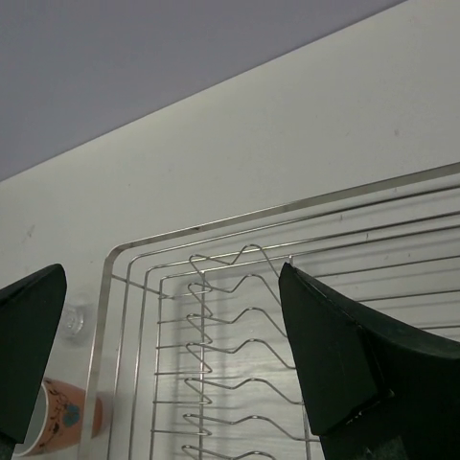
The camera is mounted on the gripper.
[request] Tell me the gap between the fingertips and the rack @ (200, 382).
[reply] Roughly 0.324m
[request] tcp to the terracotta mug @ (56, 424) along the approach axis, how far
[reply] Roughly 0.014m
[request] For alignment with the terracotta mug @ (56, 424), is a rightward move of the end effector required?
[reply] Nope
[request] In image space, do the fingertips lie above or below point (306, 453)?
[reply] Above
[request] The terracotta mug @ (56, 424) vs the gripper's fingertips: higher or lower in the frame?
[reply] Lower
